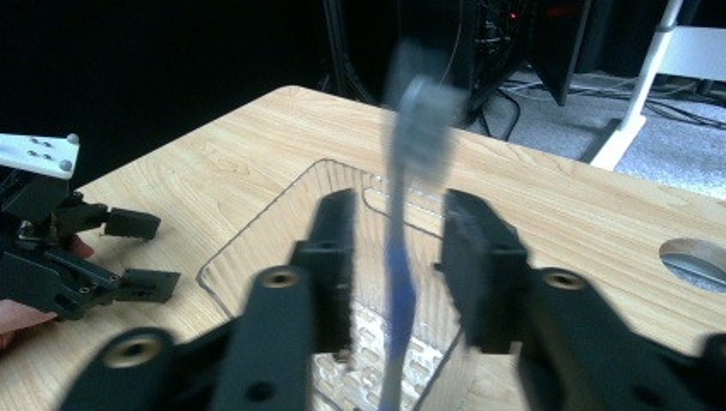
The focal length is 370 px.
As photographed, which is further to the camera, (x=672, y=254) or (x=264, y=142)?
(x=264, y=142)

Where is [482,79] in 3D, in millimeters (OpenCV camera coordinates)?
(545, -572, 1691)

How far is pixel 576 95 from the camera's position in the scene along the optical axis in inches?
68.48

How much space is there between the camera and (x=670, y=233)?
0.925 feet

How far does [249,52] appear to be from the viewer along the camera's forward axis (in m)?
1.215

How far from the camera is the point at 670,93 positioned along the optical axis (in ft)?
5.089

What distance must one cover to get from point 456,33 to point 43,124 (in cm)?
125.3

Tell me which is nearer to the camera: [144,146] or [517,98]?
[144,146]

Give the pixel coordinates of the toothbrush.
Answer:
(403, 283)

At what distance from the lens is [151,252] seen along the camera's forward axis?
34.0cm

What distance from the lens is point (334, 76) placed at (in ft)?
4.938

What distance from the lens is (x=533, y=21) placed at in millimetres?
1745

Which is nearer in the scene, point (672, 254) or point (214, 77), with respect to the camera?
point (672, 254)

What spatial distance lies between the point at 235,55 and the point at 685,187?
4.871ft

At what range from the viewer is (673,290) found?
0.807ft

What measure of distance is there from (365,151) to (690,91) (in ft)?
5.906

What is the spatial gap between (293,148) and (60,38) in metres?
0.740

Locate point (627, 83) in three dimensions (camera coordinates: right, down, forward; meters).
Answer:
(1.244, -0.573, 1.733)
